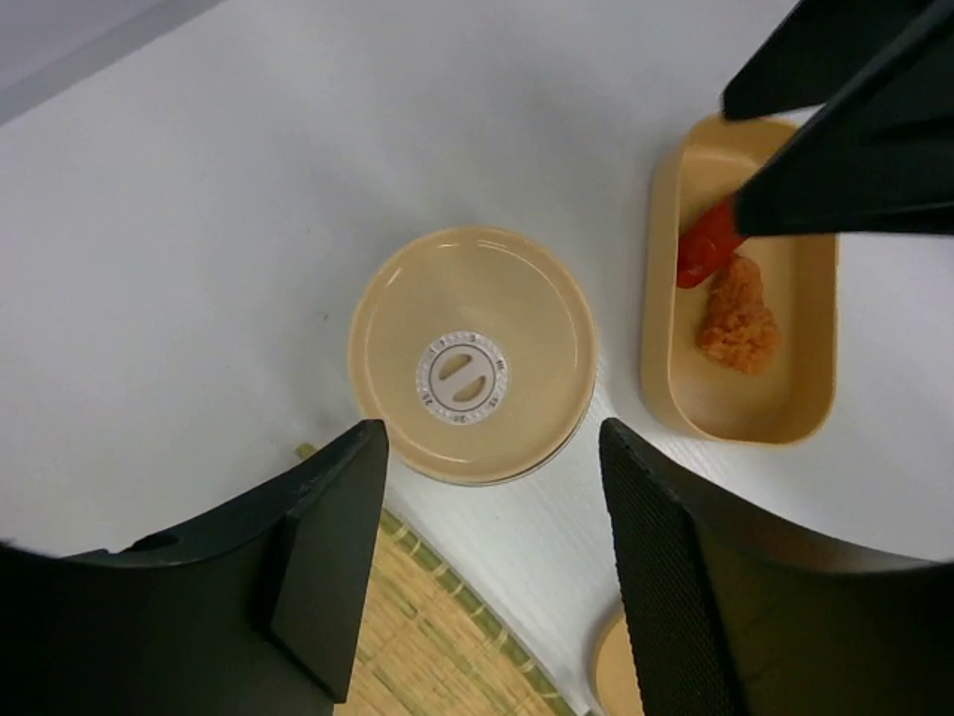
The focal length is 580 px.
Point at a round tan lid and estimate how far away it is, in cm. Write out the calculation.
Position in the image: (471, 342)
Endpoints: (394, 255), (554, 450)
Span in the image = √((554 − 394)² + (450 − 255)²) = 252 px
Physical span ≈ 11.3 cm
Distance = focal length × physical span ÷ span in the image = 580 × 11.3 ÷ 252 = 26.0 cm
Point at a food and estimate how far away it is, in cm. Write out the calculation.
Position in the image: (737, 336)
Endpoints: (730, 365), (758, 269)
Span in the image = √((758 − 730)² + (365 − 269)²) = 100 px
Physical span ≈ 5.9 cm
Distance = focal length × physical span ÷ span in the image = 580 × 5.9 ÷ 100 = 34.2 cm
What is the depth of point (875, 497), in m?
0.363
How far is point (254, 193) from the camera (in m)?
0.326
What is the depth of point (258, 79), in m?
0.333
